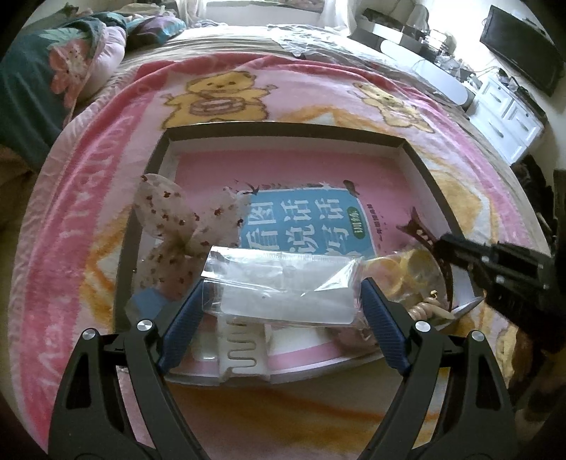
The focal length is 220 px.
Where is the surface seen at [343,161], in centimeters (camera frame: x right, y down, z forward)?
(7.4, -7.8, 25.0)

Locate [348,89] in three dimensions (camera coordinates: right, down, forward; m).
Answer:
(0.147, -0.303, 0.401)

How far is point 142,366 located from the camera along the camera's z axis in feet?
0.157

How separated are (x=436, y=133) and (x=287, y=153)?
1.293ft

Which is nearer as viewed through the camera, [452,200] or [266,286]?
[266,286]

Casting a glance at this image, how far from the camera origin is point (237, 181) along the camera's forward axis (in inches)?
8.32

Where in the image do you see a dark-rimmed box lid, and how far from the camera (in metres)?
(283, 129), 0.225 metres

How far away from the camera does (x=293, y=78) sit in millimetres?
389

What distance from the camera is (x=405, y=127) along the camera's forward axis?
1.158 feet

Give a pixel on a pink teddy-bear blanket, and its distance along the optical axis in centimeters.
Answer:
[107,169], 20.4 centimeters

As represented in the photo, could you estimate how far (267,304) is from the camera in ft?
0.351

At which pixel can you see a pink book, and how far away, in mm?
(308,183), 221 mm

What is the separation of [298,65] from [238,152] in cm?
37.6

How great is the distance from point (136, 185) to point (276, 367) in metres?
0.223

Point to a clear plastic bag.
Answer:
(283, 282)

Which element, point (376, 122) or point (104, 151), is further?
point (376, 122)

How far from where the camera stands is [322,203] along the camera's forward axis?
0.206 metres

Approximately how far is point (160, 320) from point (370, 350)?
0.130 m

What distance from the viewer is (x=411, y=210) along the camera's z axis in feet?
0.737

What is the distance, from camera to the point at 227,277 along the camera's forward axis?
0.112 metres

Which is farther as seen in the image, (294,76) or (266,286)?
(294,76)

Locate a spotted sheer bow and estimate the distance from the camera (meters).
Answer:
[177, 226], 0.133 meters

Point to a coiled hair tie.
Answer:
[430, 308]
